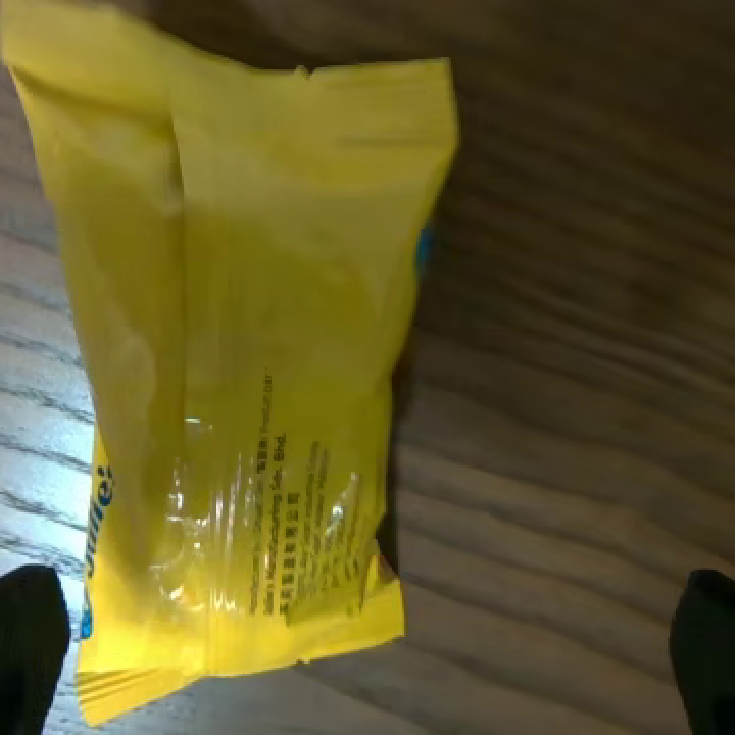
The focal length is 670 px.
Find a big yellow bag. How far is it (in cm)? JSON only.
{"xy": [243, 180], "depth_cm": 8.7}
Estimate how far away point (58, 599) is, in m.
0.095
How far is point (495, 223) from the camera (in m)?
0.122
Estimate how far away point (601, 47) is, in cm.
11.5
